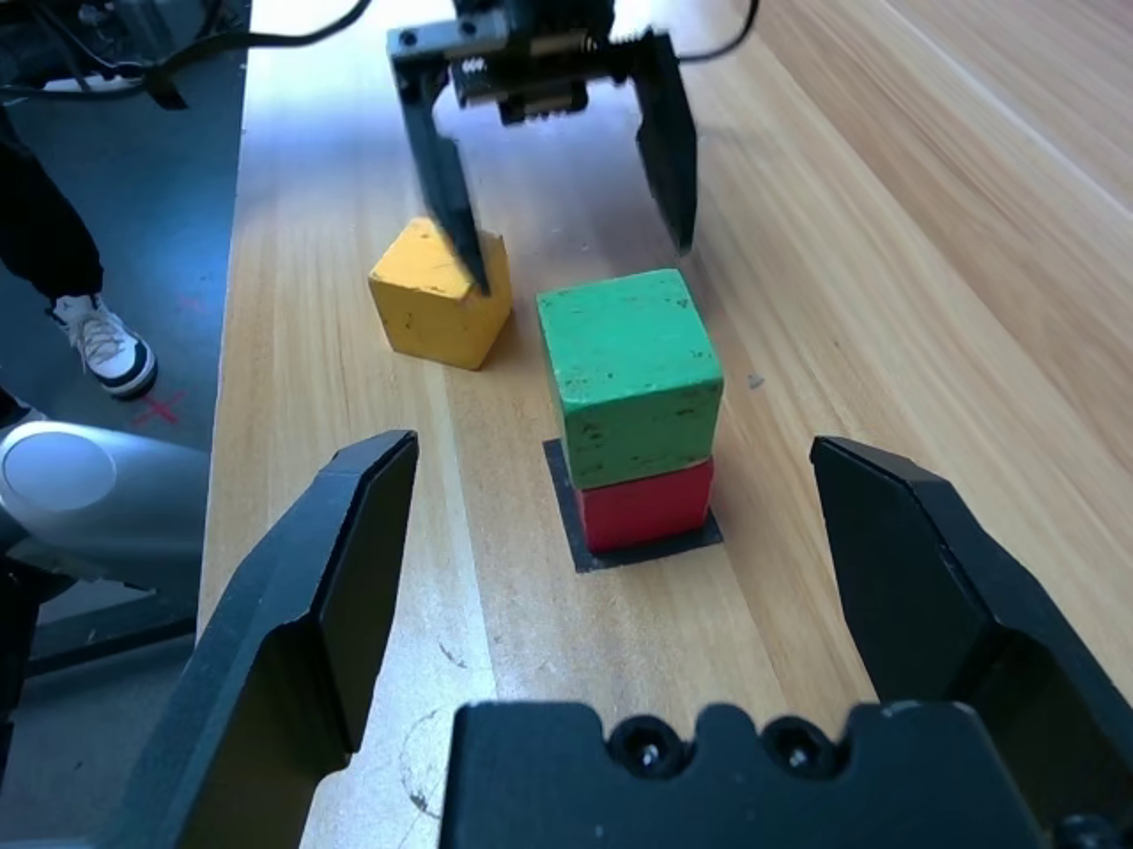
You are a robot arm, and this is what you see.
Width-wise, the green block at pixel (631, 354) comes in at 4.1 centimeters.
Taking depth into account, the red block at pixel (639, 512) and the green block at pixel (631, 354) are 5.9 centimeters apart.
